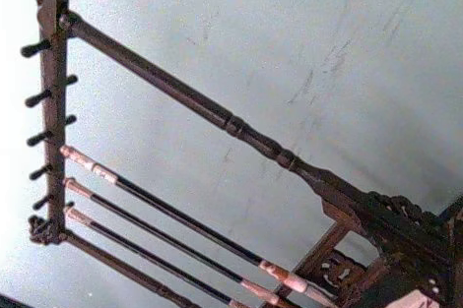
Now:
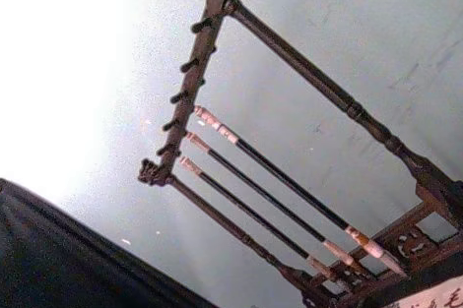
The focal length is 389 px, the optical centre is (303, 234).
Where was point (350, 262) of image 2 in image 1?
[275, 301]
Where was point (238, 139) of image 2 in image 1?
[118, 178]
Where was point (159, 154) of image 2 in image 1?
[36, 207]
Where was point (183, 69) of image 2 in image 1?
[30, 103]
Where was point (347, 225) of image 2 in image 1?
[260, 260]
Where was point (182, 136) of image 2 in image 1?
[62, 184]
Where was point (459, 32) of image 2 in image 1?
[347, 32]
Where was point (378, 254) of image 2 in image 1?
[301, 288]
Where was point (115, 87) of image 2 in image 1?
[4, 140]
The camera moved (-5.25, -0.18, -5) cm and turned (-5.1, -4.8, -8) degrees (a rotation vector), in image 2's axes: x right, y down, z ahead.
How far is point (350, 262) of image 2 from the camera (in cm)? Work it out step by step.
In image 1: (275, 301)
Lens distortion: small
Corrected for the turn = (275, 301) rotated by (5.1, 4.8, 8) degrees = (301, 264)
Disparity in x = 301 - 350 = -49 px
Pixels from centre = 301 - 303 = -2 px
Depth = (focal length * move right - pixels from centre * move ahead) / disparity = (389 * (-5.25) - (-2) * (-5)) / (-49) = (-2042.25 - 10) / (-49) = -2052.25 / (-49) = 41.9 cm
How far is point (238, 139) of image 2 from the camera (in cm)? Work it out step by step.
In image 1: (118, 178)
Lens distortion: small
Corrected for the turn = (118, 178) rotated by (5.1, 4.8, 8) degrees = (165, 122)
Disparity in x = 165 - 238 = -73 px
Pixels from centre = 165 - 303 = -138 px
Depth = (focal length * move right - pixels from centre * move ahead) / disparity = (389 * (-5.25) - (-138) * (-5)) / (-73) = (-2042.25 - 690) / (-73) = -2732.25 / (-73) = 37.4 cm
